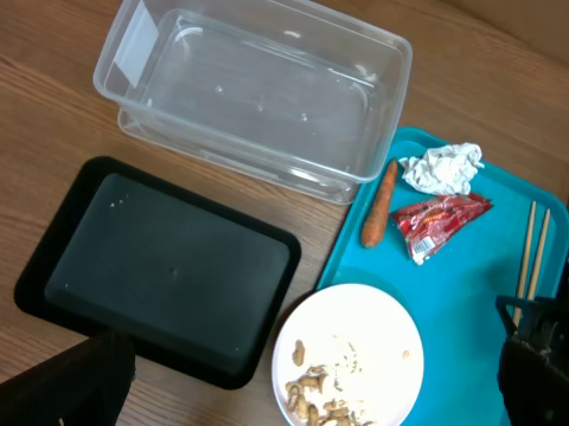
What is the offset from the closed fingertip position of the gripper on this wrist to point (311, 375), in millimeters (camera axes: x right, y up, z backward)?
(25, -158, -356)

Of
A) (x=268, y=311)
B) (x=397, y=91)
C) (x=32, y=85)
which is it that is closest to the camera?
(x=397, y=91)

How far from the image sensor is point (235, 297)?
47.3 cm

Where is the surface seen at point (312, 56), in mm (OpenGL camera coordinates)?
(39, 214, -524)

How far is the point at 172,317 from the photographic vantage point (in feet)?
1.527

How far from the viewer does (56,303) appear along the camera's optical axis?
46.1 centimetres

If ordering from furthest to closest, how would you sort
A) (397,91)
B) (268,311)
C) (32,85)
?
(32,85) → (268,311) → (397,91)

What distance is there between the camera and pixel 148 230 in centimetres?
48.2

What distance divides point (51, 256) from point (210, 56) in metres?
0.317

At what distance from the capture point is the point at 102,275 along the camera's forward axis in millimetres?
470

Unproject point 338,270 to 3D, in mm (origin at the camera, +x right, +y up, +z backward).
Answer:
(69, -73, -487)

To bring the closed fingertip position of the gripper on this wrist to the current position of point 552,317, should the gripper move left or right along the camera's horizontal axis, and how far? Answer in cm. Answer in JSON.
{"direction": "right", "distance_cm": 25.2}

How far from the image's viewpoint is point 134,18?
437mm

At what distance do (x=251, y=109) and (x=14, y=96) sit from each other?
0.955 ft

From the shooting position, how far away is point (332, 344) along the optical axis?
18.20 inches

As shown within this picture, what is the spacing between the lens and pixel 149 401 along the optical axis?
0.446 meters

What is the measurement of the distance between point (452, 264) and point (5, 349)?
1.775 ft

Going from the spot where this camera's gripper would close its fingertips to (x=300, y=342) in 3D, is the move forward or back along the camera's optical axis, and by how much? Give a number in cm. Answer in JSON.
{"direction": "forward", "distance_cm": 36.0}

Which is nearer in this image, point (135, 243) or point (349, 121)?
point (135, 243)

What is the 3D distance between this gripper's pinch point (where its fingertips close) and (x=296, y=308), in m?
0.369

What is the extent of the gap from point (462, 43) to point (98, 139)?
0.535 meters

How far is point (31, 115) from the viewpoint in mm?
502

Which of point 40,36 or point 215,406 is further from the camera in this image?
point 40,36

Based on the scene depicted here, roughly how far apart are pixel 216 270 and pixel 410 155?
0.300 m

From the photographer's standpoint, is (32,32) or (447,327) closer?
(447,327)

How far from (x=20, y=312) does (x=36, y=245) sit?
7.7cm

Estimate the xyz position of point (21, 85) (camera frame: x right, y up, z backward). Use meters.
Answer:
(-0.326, 0.159, -0.508)
